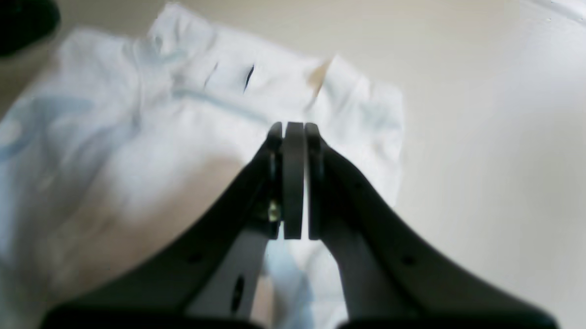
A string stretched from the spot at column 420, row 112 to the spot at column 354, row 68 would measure 0.073 meters.
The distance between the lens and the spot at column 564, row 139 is 0.242 meters.
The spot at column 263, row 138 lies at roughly 0.208 meters from the camera.
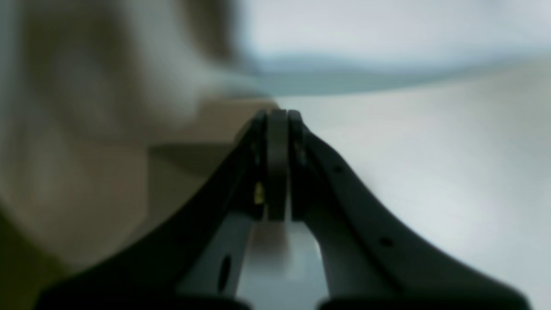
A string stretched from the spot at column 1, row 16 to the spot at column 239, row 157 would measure 0.135 meters.
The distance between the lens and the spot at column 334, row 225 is 0.071 meters.
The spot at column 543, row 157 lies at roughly 0.121 meters from the camera.
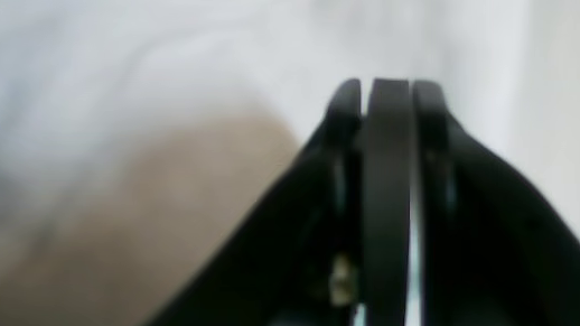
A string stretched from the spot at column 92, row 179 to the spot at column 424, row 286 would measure 0.131 meters.
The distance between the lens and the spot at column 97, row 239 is 0.192 meters.
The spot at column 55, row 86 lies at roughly 0.204 meters from the camera.
